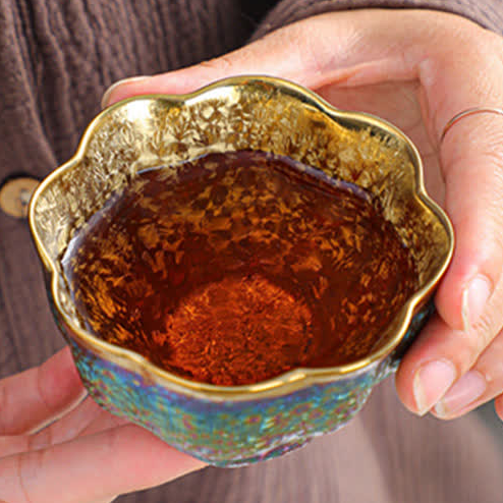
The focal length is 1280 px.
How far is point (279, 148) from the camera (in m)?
0.305
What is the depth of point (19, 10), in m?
0.339
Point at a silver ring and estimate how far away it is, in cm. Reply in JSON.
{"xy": [491, 110], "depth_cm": 29.9}
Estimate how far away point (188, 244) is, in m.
0.301
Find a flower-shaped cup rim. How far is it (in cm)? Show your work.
Pixel: (291, 375)
Endpoints: (47, 271), (453, 234)
Size in pixels = sqrt((453 - 47)^2 + (271 - 234)^2) = 408 px
Actual size: about 8.0 cm
Distance from the camera = focal length * actual size / size in pixels = 1280 * 8.0 / 408 = 25.1 cm
